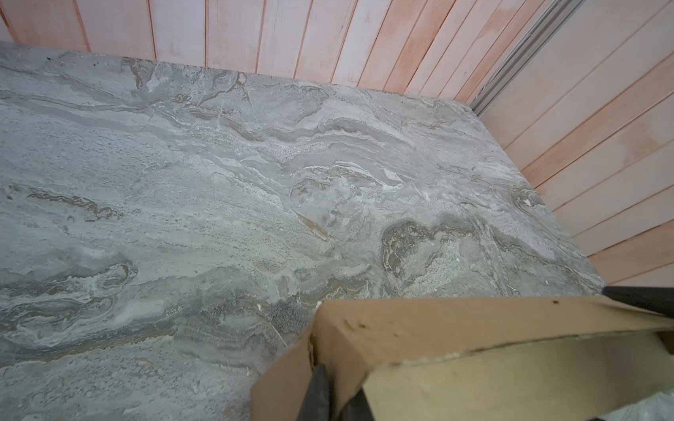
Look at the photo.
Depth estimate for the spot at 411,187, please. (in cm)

45

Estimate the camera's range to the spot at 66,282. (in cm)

21

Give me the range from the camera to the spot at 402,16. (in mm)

500

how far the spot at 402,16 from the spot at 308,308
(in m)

0.50

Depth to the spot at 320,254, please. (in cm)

31

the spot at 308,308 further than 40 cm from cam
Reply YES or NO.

NO

